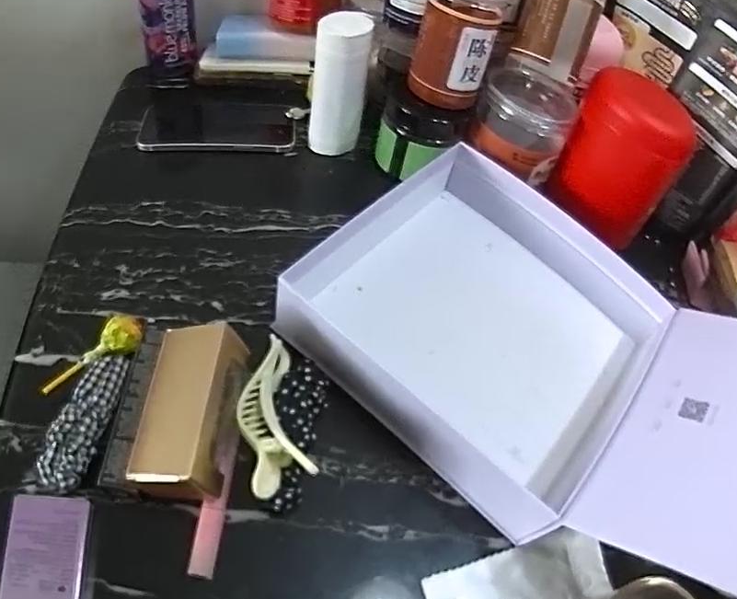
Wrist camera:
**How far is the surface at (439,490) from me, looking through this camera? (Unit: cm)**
It's roughly 34.2 centimetres from the lens.

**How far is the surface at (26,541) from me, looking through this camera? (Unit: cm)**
It's roughly 25.7 centimetres from the lens.

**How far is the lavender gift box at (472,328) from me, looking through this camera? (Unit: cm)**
It's roughly 41.7 centimetres from the lens.

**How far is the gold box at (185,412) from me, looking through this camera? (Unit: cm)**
It's roughly 29.7 centimetres from the lens.

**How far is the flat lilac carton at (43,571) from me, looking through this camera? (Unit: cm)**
It's roughly 25.0 centimetres from the lens.

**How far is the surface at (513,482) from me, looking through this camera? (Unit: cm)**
It's roughly 29.5 centimetres from the lens.

